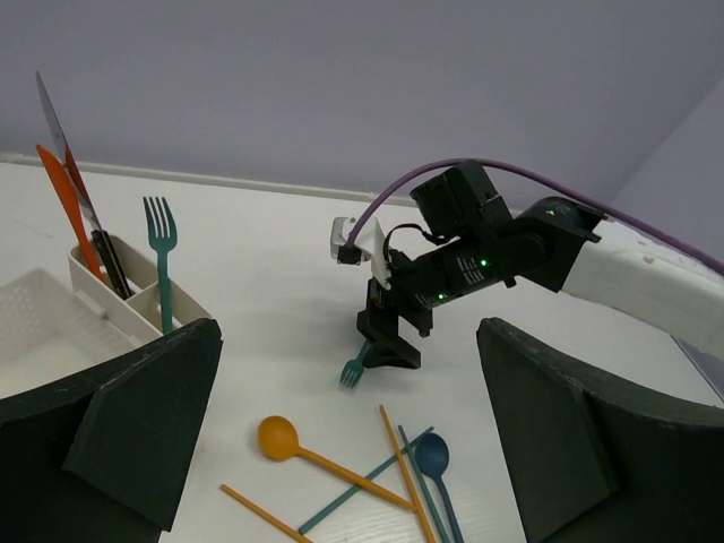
With image x growing to the right, if the target is the orange knife near 61,181 and the gripper is at the teal stick near 390,460, is the error (target x minus gripper x) positive or negative?
=> Negative
So that the arms' paths don't cross, which object should the left-hand arm in the image handle, the orange knife near 61,181 or the dark blue spoon near 431,451?
=> The orange knife
Which direction, right or left from the camera's perspective, does the orange spoon near 277,436 travel if someone pushes it directly away from the teal stick near 390,460?
=> Left
If this photo were flipped upside down, would the dark blue spoon near 431,451 appear below the orange knife near 61,181?
=> No
In a left-right mirrored copy of the photo, which side of the teal fork near 160,217 is the dark blue spoon near 431,451 on, right or left?
=> Left
Which is nearer to bumping into the bottom border of the picture: the orange knife near 61,181 or the teal stick near 390,460?
=> The teal stick
